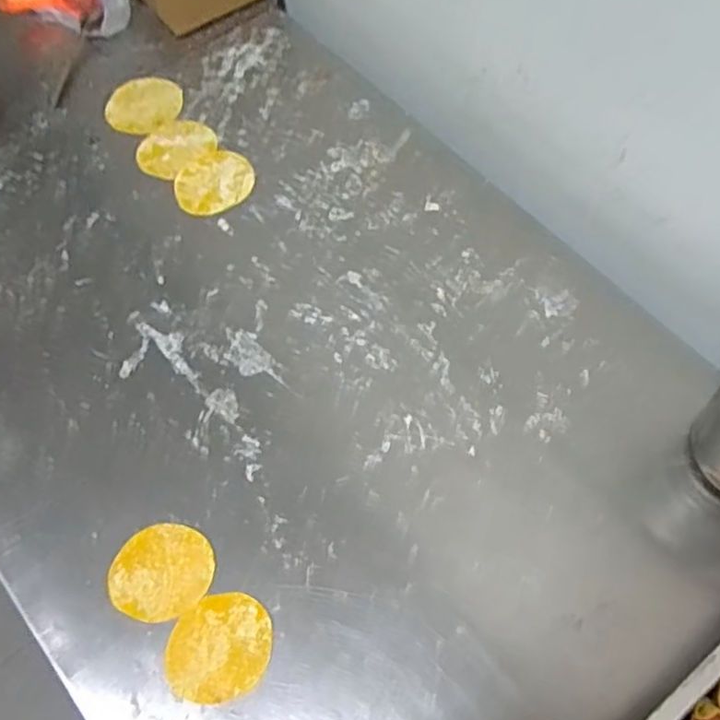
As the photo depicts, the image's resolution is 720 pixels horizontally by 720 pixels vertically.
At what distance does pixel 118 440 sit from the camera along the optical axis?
1.942 ft

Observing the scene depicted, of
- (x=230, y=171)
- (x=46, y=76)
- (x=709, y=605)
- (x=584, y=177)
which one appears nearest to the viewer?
(x=709, y=605)

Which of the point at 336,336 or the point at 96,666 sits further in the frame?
the point at 336,336

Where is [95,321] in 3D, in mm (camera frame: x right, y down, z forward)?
(-260, -31, 668)

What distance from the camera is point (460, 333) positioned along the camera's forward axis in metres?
0.627

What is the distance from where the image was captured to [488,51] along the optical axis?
716 mm

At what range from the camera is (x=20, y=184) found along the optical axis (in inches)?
30.23

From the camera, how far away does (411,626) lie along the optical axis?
48.4cm

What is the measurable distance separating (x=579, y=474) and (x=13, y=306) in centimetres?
57.2

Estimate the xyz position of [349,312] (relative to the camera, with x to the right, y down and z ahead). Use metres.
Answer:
(-0.009, -0.041, 0.650)

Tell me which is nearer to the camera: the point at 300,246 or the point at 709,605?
the point at 709,605

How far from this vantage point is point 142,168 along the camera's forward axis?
0.767 m

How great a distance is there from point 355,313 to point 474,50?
0.306 metres

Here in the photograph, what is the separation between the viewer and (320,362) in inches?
24.49

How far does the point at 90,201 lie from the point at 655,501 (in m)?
0.647

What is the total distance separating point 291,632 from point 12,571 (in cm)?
24.4

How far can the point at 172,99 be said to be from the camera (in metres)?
0.819

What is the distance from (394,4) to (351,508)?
1.857 feet

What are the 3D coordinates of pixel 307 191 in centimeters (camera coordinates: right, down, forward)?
(-5.4, -17.1, 73.7)

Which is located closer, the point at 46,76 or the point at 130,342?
the point at 130,342

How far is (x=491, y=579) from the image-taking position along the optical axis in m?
0.497

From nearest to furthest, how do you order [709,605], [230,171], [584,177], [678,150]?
[709,605], [678,150], [584,177], [230,171]
